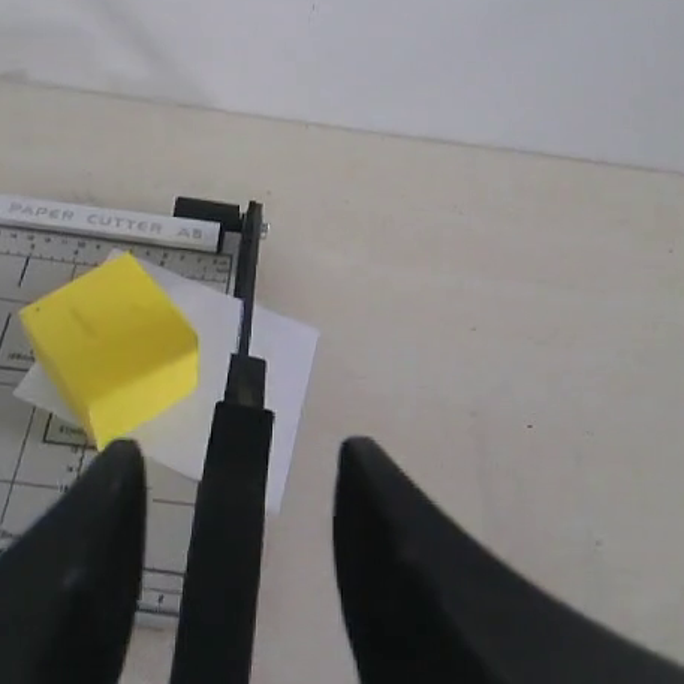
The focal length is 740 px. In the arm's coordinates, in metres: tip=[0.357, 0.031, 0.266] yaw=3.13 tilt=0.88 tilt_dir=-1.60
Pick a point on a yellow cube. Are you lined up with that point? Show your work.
Yellow cube: pixel (117, 347)
Spot straight below the gripper: (217, 643)
Error right in the image: about -0.048 m
Error up in the image: about 0.110 m
Image right, in the arm's axes = (cos(yaw), sin(yaw)) = (cos(3.13), sin(3.13)) = (-1.000, 0.012)
Image up, in the arm's axes = (-sin(yaw), cos(yaw)) = (-0.012, -1.000)
Move = error right * image right + error up * image up = -0.048 * (-1.000, 0.012) + 0.110 * (-0.012, -1.000) = (0.047, -0.111) m
New position = tip + move = (0.357, 0.031) + (0.047, -0.111) = (0.404, -0.080) m
Length of the move = sqrt(0.047^2 + (-0.111)^2) = 0.121 m
Lined up (within 0.02 m)? 0.121 >= 0.02, so no
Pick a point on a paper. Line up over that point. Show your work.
Paper: pixel (174, 437)
Spot straight below the gripper: (217, 643)
Error right in the image: about -0.024 m
Error up in the image: about 0.090 m
Image right, in the arm's axes = (cos(yaw), sin(yaw)) = (cos(3.13), sin(3.13)) = (-1.000, 0.012)
Image up, in the arm's axes = (-sin(yaw), cos(yaw)) = (-0.012, -1.000)
Move = error right * image right + error up * image up = -0.024 * (-1.000, 0.012) + 0.090 * (-0.012, -1.000) = (0.023, -0.090) m
New position = tip + move = (0.357, 0.031) + (0.023, -0.090) = (0.380, -0.059) m
Length of the move = sqrt(0.023^2 + (-0.090)^2) = 0.093 m
Lined up to begin with (within 0.02 m)? 0.093 >= 0.02, so no
